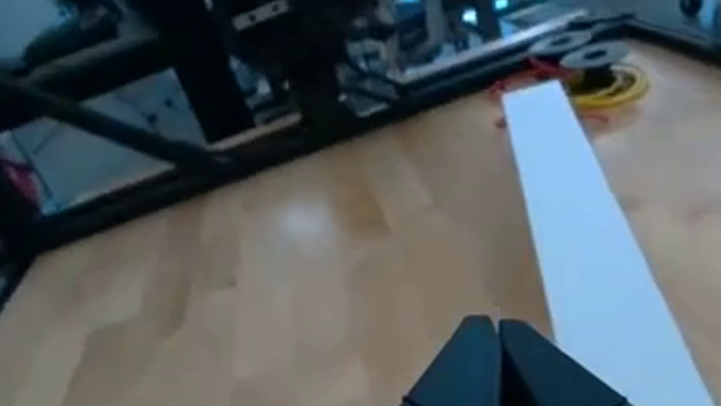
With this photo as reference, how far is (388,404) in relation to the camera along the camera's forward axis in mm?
358

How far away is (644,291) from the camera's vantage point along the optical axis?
29.1cm

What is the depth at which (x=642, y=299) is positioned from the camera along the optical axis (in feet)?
0.944

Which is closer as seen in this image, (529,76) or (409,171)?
(409,171)

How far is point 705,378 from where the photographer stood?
29.5 cm

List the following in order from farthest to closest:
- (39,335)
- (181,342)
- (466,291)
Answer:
(39,335) > (181,342) > (466,291)

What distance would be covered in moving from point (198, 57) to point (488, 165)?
703mm

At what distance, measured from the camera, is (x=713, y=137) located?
1.618ft

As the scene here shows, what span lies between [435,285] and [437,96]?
0.386 metres

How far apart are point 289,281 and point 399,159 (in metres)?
0.206

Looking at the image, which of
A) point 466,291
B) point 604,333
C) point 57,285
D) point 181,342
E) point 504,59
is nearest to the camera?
point 604,333

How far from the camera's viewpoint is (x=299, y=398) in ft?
1.278

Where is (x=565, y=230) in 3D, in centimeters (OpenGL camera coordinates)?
(11.5, -1.5, -35.7)

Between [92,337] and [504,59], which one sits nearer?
[92,337]

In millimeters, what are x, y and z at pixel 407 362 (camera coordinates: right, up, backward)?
(28, -94, -384)

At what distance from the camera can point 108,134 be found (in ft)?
2.469

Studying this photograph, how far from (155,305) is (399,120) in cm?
35.6

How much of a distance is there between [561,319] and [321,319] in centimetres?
20.3

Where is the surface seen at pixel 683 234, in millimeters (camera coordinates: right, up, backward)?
(204, -20, -397)

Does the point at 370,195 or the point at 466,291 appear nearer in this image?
the point at 466,291

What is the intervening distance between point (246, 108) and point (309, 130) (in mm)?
410

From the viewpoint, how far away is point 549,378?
78mm

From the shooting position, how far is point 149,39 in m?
1.150
